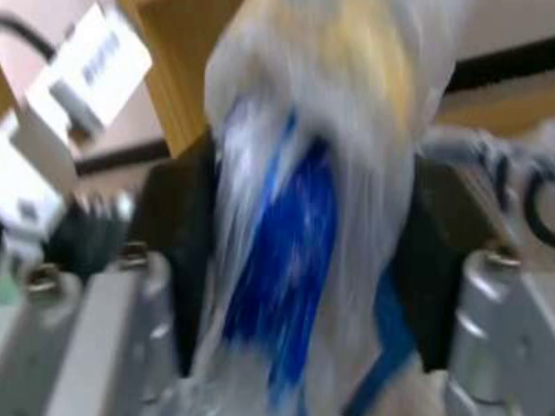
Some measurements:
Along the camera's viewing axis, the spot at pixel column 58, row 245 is 0.17 metres out.
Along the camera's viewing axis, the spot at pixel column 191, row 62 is 0.35 metres out.
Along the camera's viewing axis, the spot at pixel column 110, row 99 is 0.17 metres out.
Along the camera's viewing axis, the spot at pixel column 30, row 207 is 0.16 metres out.
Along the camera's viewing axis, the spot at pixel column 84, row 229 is 0.18 metres out.
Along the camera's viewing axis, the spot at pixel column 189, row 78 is 0.35 metres out.
